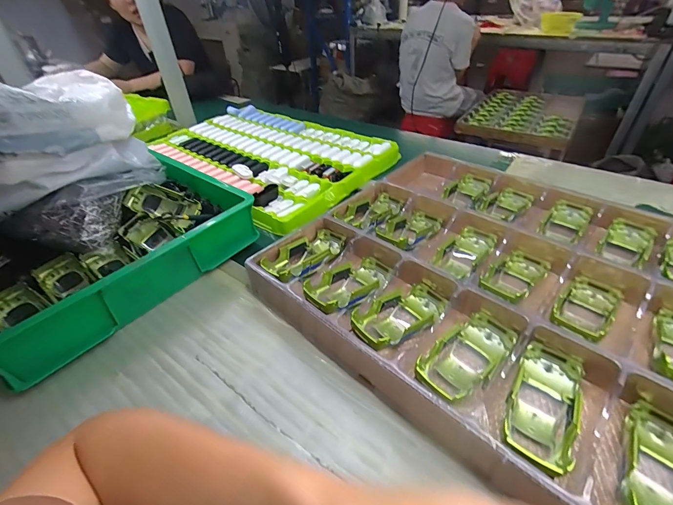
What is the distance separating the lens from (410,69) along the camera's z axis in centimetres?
171.7

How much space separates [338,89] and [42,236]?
2133mm

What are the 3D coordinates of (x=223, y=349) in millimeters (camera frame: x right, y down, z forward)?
(-138, 118, 402)

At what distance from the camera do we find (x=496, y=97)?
6.032ft

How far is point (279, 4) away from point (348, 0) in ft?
1.567

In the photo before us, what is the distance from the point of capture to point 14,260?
1.563 ft

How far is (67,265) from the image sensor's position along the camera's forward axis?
0.483m

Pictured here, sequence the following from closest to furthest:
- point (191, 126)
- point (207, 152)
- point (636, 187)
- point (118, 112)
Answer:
point (118, 112)
point (636, 187)
point (207, 152)
point (191, 126)

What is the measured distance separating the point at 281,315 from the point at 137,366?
0.172 meters

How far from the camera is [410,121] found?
78.36 inches

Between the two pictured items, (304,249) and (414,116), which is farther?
(414,116)

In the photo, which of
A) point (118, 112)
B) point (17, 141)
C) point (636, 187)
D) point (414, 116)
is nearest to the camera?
point (17, 141)

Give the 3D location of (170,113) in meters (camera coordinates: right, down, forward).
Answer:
(-0.522, -0.437, 1.039)

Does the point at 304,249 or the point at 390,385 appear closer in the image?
the point at 390,385

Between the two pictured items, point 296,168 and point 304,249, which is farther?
point 296,168

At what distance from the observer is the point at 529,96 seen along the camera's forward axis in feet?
6.072

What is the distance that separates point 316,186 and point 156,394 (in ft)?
1.527

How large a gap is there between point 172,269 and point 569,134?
1595mm

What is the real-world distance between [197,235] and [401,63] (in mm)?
1763

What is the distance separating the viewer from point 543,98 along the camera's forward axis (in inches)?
70.83

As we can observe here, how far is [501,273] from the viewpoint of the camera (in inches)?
18.22

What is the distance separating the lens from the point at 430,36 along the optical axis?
1.602 m

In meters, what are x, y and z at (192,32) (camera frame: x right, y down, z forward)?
(-0.654, -0.998, 1.501)
